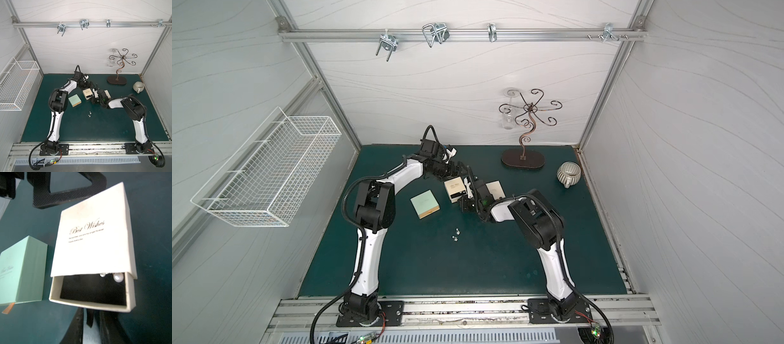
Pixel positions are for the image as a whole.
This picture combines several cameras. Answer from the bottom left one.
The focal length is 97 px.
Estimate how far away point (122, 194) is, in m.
0.092
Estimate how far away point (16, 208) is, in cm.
36.9
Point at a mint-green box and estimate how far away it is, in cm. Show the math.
Position in the image: (19, 270)
Endpoints: (13, 302), (19, 240)
Apparent span = √((19 - 13)² + (302 - 240)²) = 62 px
True span ≈ 9.5 cm
Distance = focal length × true span / apparent span = 97 × 9.5 / 62 = 14.9 cm
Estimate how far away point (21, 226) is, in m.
0.285
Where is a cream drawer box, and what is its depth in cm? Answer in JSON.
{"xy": [92, 243], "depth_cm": 9.0}
